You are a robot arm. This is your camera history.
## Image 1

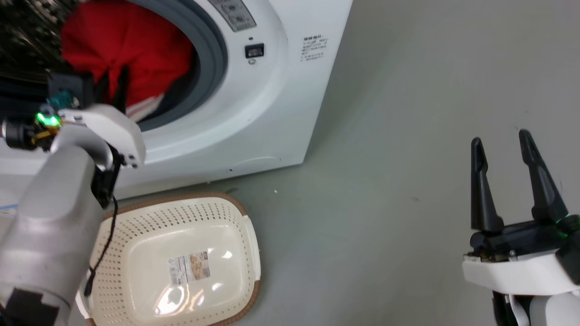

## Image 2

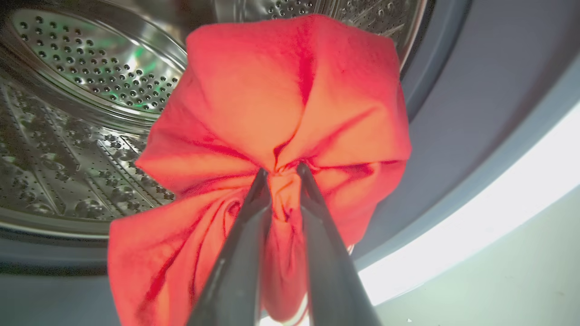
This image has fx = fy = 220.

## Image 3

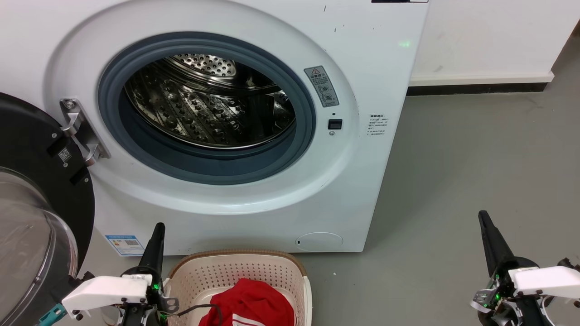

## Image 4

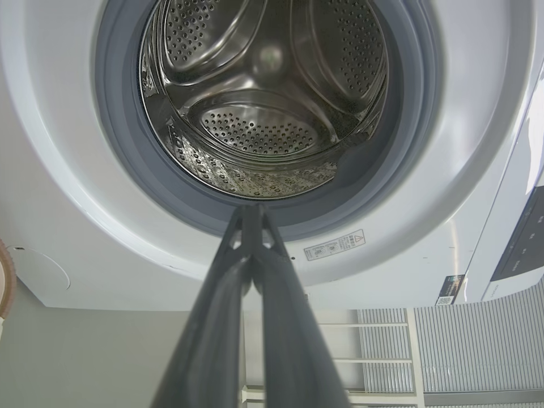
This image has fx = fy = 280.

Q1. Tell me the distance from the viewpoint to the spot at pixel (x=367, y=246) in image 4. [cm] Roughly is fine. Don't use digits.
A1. Thirty-eight centimetres

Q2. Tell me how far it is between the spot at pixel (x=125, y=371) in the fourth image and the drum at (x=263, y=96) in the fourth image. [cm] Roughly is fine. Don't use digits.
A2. Eighty-two centimetres

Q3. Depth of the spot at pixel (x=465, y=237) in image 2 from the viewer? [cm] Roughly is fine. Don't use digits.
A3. Nineteen centimetres

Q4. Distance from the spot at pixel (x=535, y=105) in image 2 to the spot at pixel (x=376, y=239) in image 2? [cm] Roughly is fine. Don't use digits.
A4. Twelve centimetres

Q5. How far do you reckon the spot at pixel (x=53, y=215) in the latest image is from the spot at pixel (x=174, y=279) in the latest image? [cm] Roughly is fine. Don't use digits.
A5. Nineteen centimetres

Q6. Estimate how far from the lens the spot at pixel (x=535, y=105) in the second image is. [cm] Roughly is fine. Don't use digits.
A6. Nine centimetres

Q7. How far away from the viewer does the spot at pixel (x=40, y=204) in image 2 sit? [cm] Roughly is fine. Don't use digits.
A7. Sixteen centimetres

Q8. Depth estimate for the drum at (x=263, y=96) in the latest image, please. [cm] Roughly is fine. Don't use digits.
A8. Sixty-six centimetres

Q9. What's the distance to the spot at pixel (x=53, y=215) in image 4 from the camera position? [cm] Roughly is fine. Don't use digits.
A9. Thirty-five centimetres

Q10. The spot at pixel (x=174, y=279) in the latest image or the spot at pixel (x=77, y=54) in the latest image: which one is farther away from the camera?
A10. The spot at pixel (x=174, y=279) in the latest image

